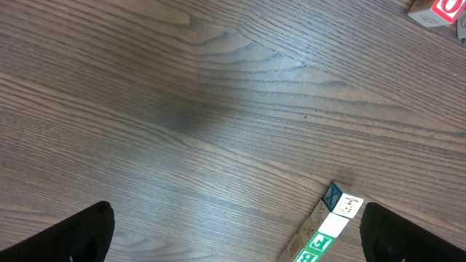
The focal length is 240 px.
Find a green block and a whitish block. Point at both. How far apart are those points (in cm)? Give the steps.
Green block: at (321, 242), depth: about 30.2 cm
Whitish block: at (330, 223), depth: about 29.3 cm
Offset across the image: about 3.0 cm
Depth offset = 30.2 - 29.3 = 0.9 cm
Distance = sqrt(offset across the image^2 + depth offset^2) = sqrt(3.0^2 + 0.9^2) = 3.1 cm
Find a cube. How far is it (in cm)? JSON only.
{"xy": [344, 201], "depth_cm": 28.4}
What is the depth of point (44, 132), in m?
0.268
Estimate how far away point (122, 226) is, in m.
0.313
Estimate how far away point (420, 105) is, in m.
0.284
